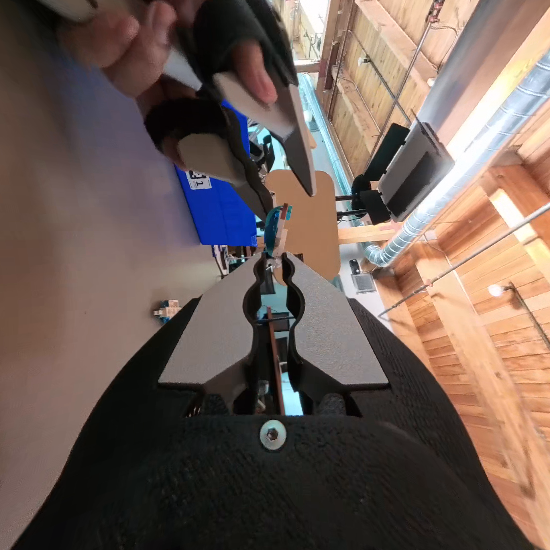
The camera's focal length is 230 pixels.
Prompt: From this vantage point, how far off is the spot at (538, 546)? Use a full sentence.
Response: The range from the camera to the spot at (538, 546) is 245.8 cm.

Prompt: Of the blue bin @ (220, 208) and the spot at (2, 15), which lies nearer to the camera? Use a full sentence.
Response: Between the blue bin @ (220, 208) and the spot at (2, 15), the one closer to the camera is the spot at (2, 15).

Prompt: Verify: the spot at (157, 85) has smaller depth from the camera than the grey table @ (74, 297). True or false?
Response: False.

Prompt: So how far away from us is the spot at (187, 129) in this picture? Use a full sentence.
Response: The camera is separated from the spot at (187, 129) by 14.6 cm.

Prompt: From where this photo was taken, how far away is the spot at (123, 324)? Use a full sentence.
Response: The estimated depth of the spot at (123, 324) from the camera is 15.5 cm.

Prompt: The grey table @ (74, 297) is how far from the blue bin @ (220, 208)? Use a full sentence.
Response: Measured in 3D, the distance from the blue bin @ (220, 208) to the grey table @ (74, 297) is 27.4 cm.

